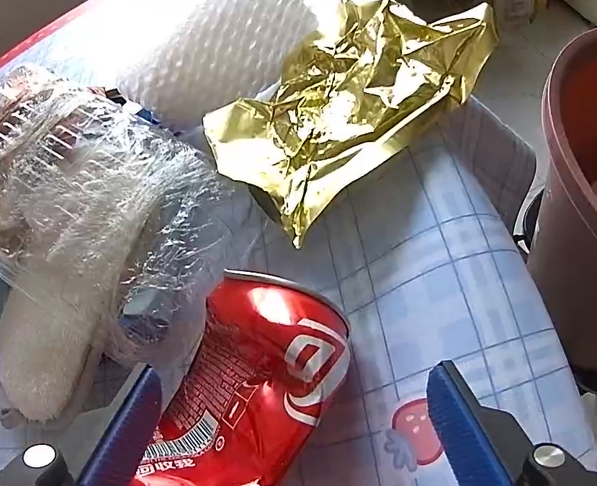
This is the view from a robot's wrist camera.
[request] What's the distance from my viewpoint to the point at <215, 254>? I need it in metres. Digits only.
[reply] 0.195
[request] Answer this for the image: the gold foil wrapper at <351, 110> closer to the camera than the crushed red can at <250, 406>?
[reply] no
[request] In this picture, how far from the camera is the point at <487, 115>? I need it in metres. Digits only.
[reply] 0.228
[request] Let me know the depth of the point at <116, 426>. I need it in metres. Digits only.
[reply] 0.082
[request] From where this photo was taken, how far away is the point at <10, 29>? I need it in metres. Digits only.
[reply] 1.091
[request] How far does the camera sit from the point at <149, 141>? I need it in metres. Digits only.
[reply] 0.207
